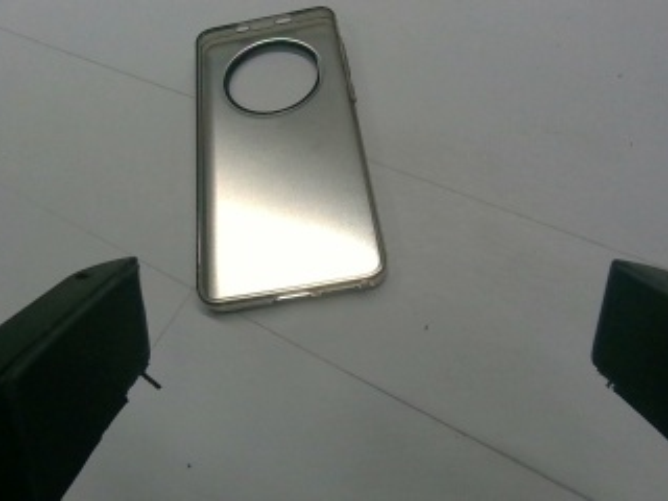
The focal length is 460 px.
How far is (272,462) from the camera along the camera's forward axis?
0.538 feet

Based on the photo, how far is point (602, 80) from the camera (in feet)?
0.741

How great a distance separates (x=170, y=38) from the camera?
275mm

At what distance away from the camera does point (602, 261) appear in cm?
18.4

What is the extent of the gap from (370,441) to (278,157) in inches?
5.39

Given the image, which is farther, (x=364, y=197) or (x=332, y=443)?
(x=364, y=197)

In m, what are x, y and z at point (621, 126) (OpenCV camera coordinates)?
(0.134, -0.058, 0.212)

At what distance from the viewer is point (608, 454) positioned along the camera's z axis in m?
0.154

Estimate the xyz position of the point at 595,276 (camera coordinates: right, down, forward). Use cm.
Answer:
(10.4, 1.0, 18.2)

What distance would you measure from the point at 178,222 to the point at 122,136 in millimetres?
69

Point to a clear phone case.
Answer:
(287,157)

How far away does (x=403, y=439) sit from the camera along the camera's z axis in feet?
0.534

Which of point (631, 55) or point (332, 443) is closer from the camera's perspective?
point (332, 443)

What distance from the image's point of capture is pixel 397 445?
6.38 inches

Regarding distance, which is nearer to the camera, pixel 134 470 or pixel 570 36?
pixel 134 470

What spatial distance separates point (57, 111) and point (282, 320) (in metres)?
0.189

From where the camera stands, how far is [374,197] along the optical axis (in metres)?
0.209

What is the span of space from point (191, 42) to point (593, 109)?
0.741 feet
